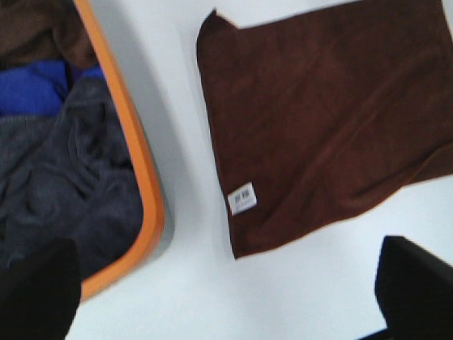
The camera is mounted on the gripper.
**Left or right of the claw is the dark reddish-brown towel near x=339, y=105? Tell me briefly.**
For the dark reddish-brown towel near x=339, y=105, it's right.

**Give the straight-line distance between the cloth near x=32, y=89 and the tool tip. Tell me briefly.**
388 mm away.

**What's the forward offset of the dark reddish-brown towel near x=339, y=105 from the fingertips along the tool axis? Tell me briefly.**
Estimated 387 mm.

